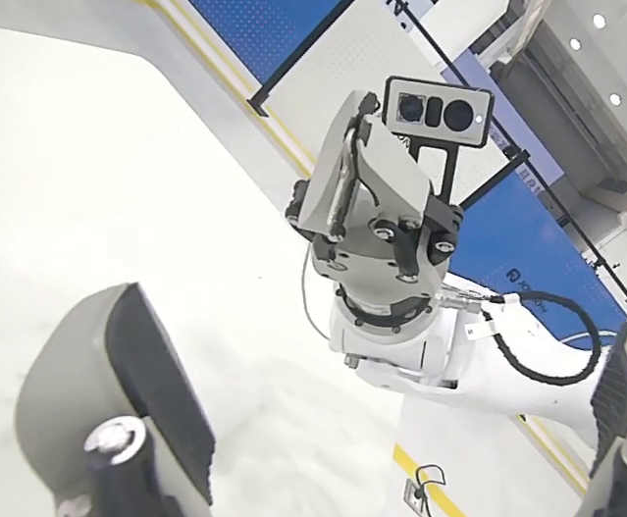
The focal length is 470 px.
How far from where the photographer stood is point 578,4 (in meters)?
5.741

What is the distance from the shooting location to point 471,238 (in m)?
3.131

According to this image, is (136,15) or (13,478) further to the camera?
(136,15)

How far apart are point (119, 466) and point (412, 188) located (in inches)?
5.95

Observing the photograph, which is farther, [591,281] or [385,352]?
[591,281]

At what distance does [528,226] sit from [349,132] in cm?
313.1

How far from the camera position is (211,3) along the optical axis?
126.34 inches

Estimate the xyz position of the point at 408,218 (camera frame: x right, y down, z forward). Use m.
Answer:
(0.041, -0.018, 0.201)

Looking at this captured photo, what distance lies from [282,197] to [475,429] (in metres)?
1.713

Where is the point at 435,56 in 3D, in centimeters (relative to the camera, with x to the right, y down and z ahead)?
(77.0, -128.7, 300.4)

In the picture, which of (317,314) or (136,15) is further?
(136,15)

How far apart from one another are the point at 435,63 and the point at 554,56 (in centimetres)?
406.3

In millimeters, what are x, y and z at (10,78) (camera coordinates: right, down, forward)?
(-260, -154, 460)

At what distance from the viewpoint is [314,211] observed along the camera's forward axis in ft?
0.675

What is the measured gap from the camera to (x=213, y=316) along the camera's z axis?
45.5 cm

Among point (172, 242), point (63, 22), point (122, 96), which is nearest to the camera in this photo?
point (172, 242)

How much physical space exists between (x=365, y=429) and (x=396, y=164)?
416mm

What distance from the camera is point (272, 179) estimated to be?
2.790 metres

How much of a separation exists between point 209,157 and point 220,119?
7.173 feet

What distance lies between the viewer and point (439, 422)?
2234 millimetres

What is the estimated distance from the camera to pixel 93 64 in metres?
0.588

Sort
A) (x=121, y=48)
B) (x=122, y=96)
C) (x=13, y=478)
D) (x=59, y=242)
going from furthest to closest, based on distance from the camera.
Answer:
1. (x=121, y=48)
2. (x=122, y=96)
3. (x=59, y=242)
4. (x=13, y=478)

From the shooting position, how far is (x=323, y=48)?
122.75 inches
